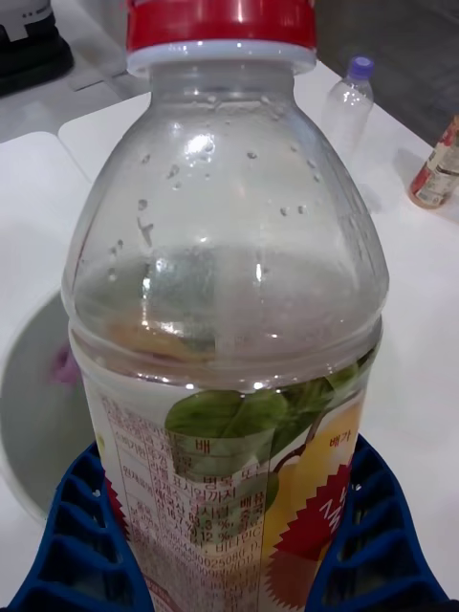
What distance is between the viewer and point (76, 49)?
209.6cm

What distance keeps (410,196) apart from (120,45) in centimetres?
221.2

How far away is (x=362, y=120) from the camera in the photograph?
1.808 ft

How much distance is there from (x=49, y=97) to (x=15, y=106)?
169 millimetres

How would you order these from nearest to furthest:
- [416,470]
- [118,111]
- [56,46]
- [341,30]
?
[416,470] → [118,111] → [56,46] → [341,30]

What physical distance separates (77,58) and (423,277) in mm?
2285

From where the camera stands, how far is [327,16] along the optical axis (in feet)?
7.891

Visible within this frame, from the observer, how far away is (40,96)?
1877mm

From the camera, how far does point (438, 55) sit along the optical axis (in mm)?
2264

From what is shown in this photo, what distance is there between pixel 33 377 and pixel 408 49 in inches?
113.53

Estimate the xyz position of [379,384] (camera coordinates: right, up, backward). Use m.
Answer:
(0.207, -0.102, -0.504)

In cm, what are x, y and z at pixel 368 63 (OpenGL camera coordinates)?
(18.9, 32.5, -49.1)

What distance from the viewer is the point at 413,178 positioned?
690 millimetres

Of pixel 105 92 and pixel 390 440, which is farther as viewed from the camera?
pixel 105 92

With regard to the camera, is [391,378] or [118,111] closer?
[391,378]

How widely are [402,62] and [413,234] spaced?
218.3 cm

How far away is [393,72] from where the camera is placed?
2135 mm

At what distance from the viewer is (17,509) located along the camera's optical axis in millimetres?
409

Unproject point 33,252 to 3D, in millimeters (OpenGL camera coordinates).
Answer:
(-291, 85, -568)

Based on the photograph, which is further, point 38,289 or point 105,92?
point 105,92

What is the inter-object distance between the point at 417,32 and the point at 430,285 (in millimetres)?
2670

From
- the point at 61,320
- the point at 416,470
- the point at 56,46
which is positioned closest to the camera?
the point at 61,320

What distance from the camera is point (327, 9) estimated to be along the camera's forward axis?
2457 millimetres
